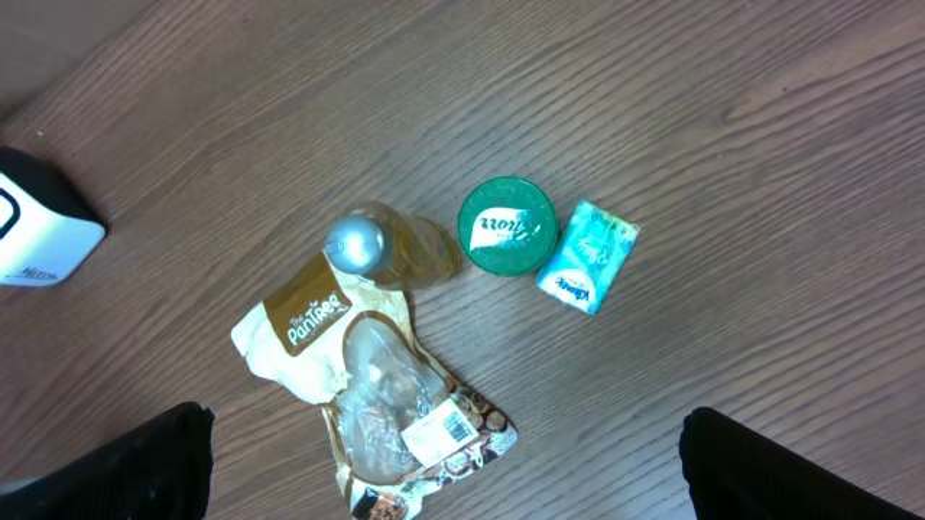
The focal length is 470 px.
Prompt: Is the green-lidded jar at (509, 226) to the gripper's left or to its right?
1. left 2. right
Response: 2.

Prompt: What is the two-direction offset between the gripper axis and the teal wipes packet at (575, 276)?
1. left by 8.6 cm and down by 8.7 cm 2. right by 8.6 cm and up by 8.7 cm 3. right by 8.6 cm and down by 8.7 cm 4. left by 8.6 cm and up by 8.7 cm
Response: 3.

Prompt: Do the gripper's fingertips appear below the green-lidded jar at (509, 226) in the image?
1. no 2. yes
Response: 2.

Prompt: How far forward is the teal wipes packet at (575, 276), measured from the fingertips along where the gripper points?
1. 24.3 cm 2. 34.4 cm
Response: 1.

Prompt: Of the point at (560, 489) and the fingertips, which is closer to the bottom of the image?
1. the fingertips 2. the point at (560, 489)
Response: 2.

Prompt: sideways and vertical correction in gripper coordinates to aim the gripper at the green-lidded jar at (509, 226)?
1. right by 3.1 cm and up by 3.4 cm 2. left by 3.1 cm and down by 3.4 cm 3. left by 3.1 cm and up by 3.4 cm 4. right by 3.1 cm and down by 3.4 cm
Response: 4.

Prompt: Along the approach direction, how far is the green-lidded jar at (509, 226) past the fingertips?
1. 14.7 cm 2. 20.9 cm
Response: 2.

